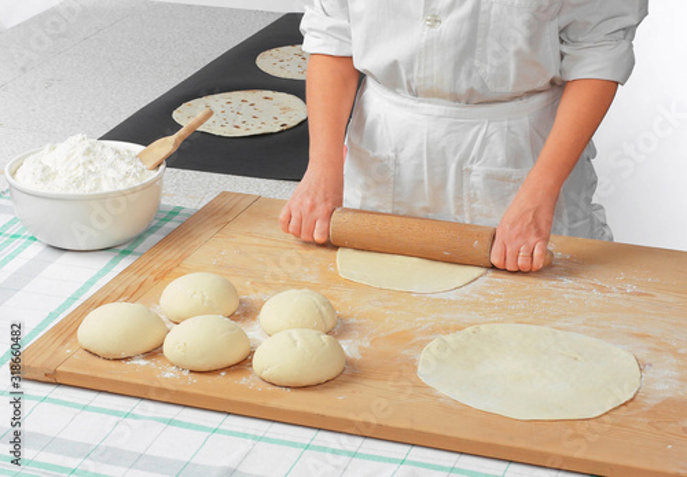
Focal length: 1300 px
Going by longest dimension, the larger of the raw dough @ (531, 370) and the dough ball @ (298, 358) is the raw dough.
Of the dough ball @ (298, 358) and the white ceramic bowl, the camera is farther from the white ceramic bowl.
